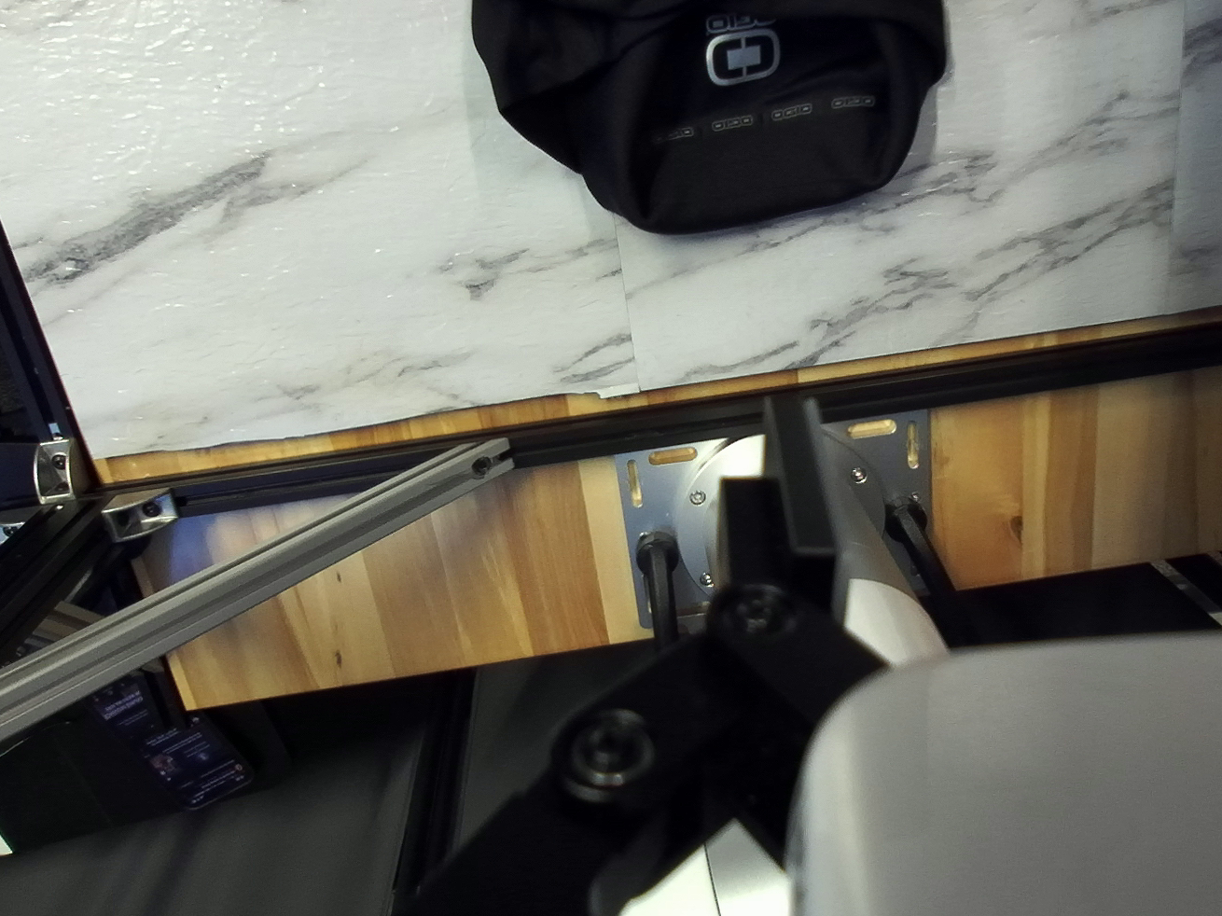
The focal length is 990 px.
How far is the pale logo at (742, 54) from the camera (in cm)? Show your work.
True size ≈ 3.7 cm
Edge pixels: (705, 64), (779, 45)
Apparent size = √((779 - 705)² + (64 - 45)²) = 76 px
Distance from the camera = focal length × true size / apparent size = 990 × 3.7 / 76 = 48.2 cm
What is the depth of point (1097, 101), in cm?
51.7
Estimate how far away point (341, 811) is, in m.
0.990
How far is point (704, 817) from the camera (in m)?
0.100
